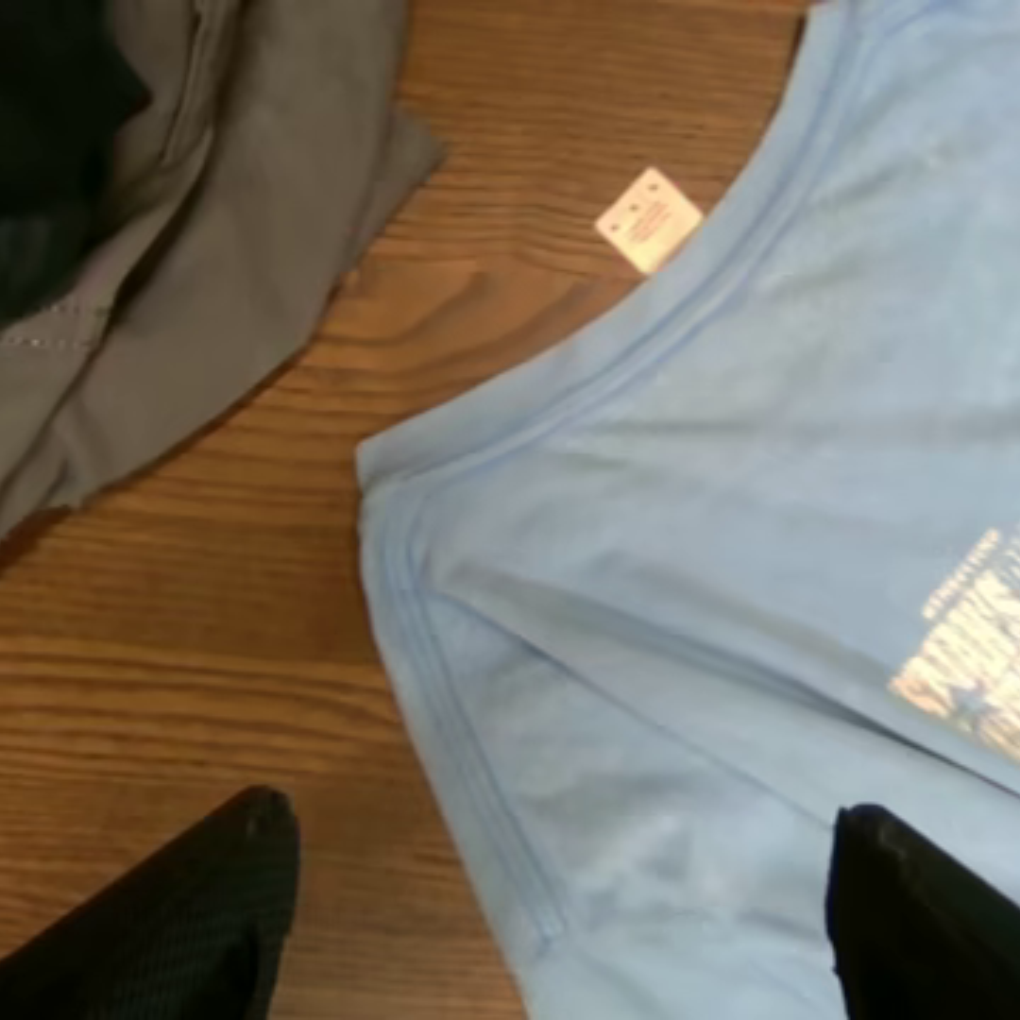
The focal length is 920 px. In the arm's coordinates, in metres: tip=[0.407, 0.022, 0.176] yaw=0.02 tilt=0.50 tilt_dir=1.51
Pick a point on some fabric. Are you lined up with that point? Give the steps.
Fabric: pixel (953, 525)
Spot straight below the gripper: (541, 650)
Error right in the picture ≈ 0.127 m
Error up in the picture ≈ 0.039 m
Picture right, in the arm's axes = (cos(yaw), sin(yaw)) = (cos(0.02), sin(0.02)) = (1.000, 0.020)
Picture up, in the arm's axes = (-sin(yaw), cos(yaw)) = (-0.020, 1.000)
Move = error right × picture right + error up × picture up = 0.127 × (1.000, 0.020) + 0.039 × (-0.020, 1.000) = (0.126, 0.042) m
Target = tip + move = (0.407, 0.022) + (0.126, 0.042) = (0.533, 0.064) m
Length of the move = √(0.126² + 0.042²) = 0.133 m
Lined up (within 0.02 m)? 0.133 ≥ 0.02, so no
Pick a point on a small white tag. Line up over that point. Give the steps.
Small white tag: pixel (653, 222)
Spot straight below the gripper: (541, 650)
Error right in the picture ≈ 0.033 m
Error up in the picture ≈ 0.131 m
Picture right, in the arm's axes = (cos(yaw), sin(yaw)) = (cos(0.02), sin(0.02)) = (1.000, 0.020)
Picture up, in the arm's axes = (-sin(yaw), cos(yaw)) = (-0.020, 1.000)
Move = error right × picture right + error up × picture up = 0.033 × (1.000, 0.020) + 0.131 × (-0.020, 1.000) = (0.030, 0.132) m
Target = tip + move = (0.407, 0.022) + (0.030, 0.132) = (0.437, 0.154) m
Length of the move = √(0.030² + 0.132²) = 0.135 m
Lined up before the move (within 0.02 m)? 0.135 ≥ 0.02, so no
